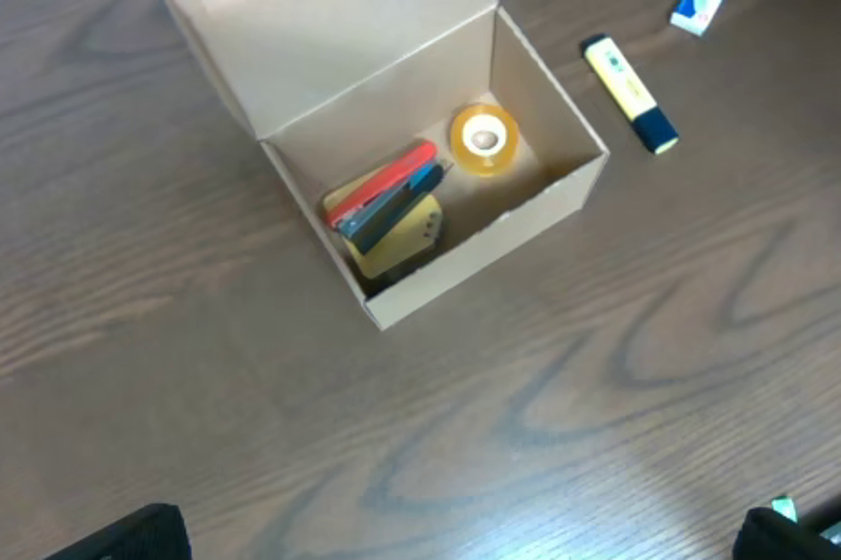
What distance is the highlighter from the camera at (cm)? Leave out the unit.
48.3
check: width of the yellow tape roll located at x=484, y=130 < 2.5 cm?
no
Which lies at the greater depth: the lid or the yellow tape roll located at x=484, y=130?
yellow tape roll
